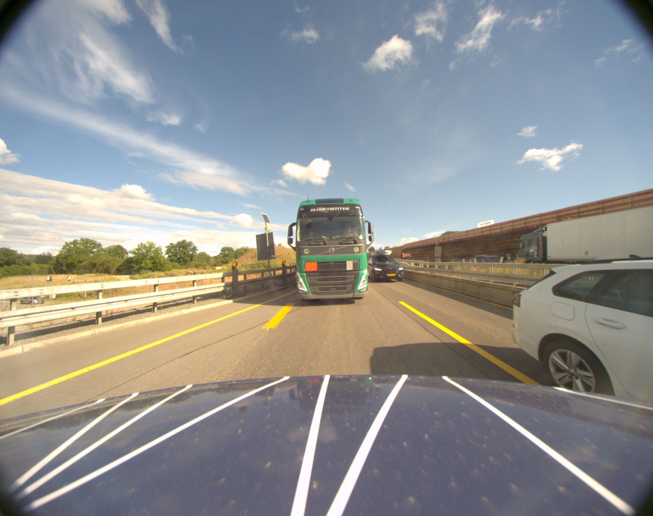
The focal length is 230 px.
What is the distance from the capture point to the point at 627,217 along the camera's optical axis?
1359cm

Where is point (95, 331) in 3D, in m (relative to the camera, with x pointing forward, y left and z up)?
(5.93, 6.01, -1.83)

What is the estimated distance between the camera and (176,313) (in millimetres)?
7523

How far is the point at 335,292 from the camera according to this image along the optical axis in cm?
729

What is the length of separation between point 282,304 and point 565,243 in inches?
852

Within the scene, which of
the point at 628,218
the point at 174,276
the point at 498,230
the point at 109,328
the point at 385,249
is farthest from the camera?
the point at 174,276

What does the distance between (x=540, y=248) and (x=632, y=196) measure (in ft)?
22.7

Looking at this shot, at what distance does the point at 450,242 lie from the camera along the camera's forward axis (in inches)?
1729

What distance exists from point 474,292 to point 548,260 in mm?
16266

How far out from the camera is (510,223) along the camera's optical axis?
2909cm

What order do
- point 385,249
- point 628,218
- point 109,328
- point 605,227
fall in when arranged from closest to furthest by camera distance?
1. point 109,328
2. point 628,218
3. point 605,227
4. point 385,249

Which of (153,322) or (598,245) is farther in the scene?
(598,245)

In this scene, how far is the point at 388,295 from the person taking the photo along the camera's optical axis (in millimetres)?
9888

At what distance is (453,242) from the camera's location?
43.3 metres

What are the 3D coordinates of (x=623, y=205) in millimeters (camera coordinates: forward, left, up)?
(18046, -23310, 4354)

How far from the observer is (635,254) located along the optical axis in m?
13.3

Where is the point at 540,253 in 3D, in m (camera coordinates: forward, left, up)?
(19.28, -17.90, 0.57)

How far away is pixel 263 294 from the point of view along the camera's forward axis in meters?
10.6

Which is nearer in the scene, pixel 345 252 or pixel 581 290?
pixel 581 290

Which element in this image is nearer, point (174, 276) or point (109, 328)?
point (109, 328)

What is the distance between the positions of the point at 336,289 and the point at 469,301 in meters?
4.79

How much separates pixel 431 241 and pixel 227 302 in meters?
49.0

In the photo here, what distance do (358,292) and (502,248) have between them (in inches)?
1381
